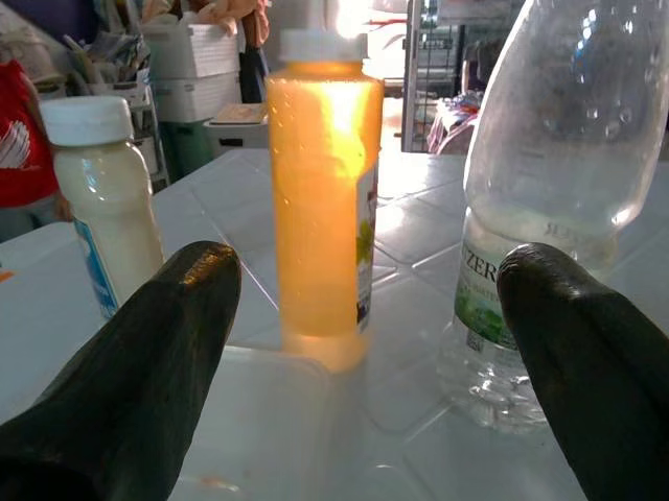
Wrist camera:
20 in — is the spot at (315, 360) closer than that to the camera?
yes
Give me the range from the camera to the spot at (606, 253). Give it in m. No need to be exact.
Depth: 0.14 m.
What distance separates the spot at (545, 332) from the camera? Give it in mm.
83 mm, roughly.
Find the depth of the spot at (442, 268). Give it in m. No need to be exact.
Maybe 0.34 m.
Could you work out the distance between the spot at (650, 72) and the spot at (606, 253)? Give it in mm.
Roughly 56 mm in a straight line.
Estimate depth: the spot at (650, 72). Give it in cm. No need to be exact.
It's 12 cm away.
